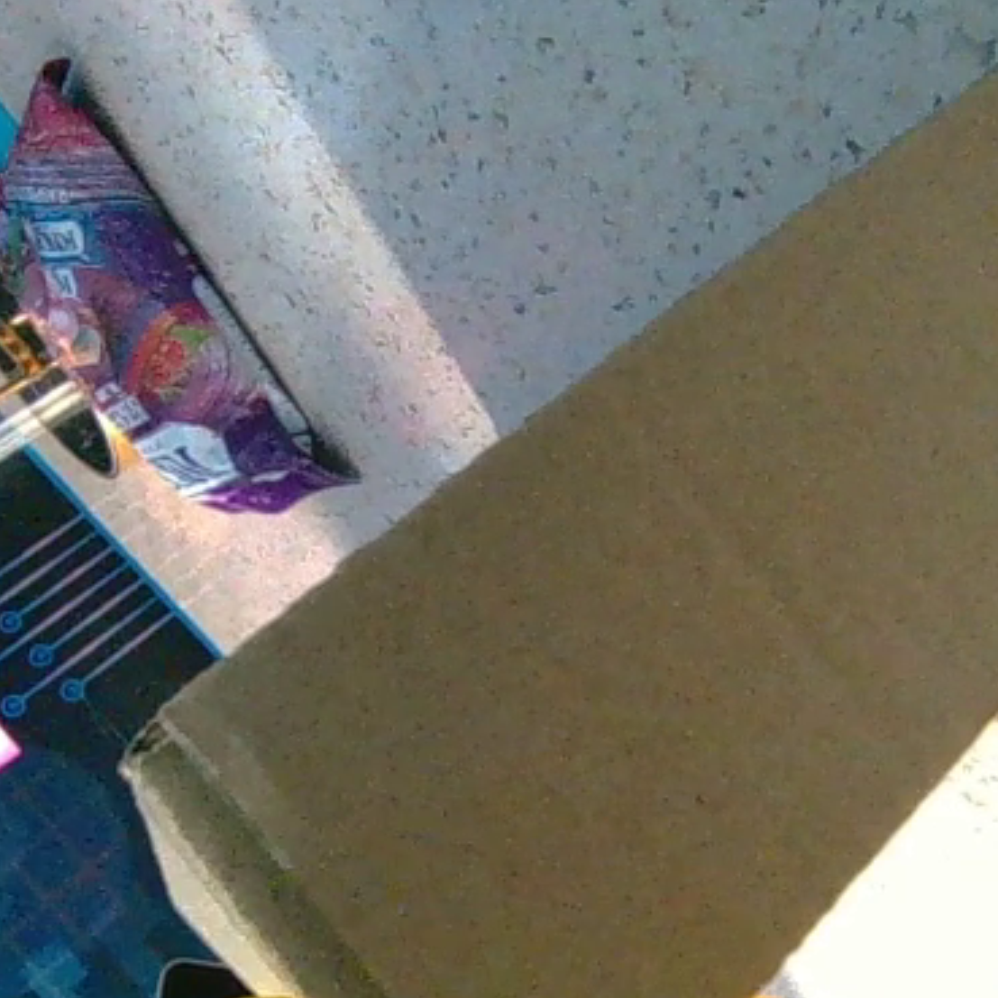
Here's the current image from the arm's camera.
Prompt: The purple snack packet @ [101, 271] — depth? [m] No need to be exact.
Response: around 0.34 meters

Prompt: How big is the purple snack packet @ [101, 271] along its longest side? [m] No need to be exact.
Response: around 0.16 meters

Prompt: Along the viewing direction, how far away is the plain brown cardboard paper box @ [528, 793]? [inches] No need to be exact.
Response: around 3 inches

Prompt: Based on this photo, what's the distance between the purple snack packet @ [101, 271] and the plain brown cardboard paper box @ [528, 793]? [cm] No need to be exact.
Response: around 33 centimeters

